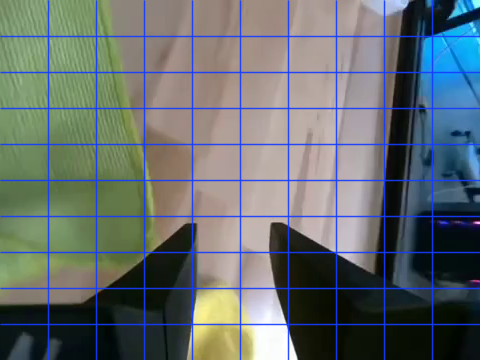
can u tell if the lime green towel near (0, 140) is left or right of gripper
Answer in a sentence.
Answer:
Pretty sure it's left.
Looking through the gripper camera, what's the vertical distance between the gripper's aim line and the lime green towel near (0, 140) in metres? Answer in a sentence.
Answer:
Moving 0.025 m up aligns it.
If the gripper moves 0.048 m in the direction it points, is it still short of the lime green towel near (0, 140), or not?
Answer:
no
